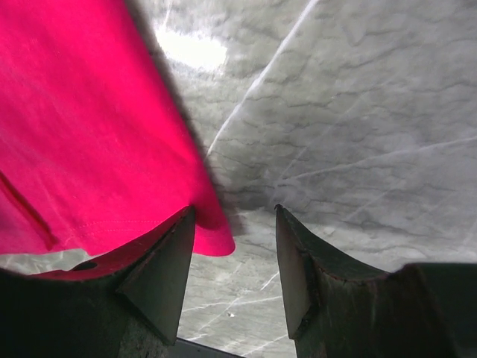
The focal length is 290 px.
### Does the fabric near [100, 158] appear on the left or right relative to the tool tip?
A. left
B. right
A

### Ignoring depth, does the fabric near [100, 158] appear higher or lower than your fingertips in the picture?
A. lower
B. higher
B

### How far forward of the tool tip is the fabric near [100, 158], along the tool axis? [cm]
2.0 cm

